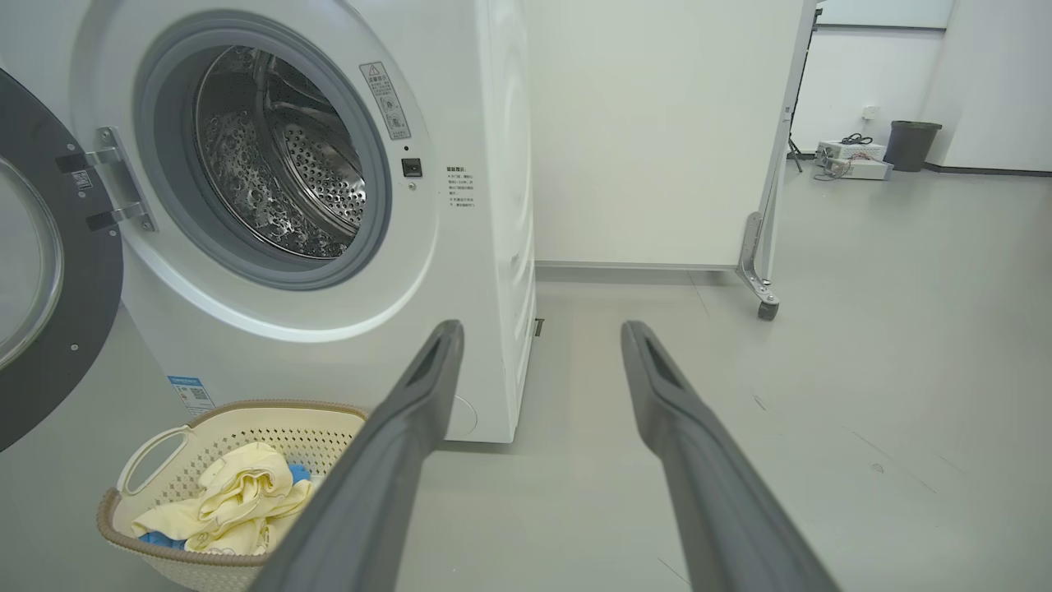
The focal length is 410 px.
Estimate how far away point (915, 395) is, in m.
0.79
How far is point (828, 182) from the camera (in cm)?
233.1
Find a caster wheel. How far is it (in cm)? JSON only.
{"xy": [768, 309], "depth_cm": 103.5}
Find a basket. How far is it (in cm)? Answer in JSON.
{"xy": [308, 428], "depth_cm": 62.5}
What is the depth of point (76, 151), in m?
0.47
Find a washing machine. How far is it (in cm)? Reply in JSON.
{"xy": [235, 208], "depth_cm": 60.6}
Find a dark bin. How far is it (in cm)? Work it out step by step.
Position in the image: (911, 141)
Opposite edges: (888, 141), (929, 149)
Apparent size = √((929 - 888)² + (149 - 141)²) = 42 px
Physical size ≈ 23.6 cm
Depth = focal length × physical size / apparent size = 410 × 23.6 / 42 = 230.4 cm
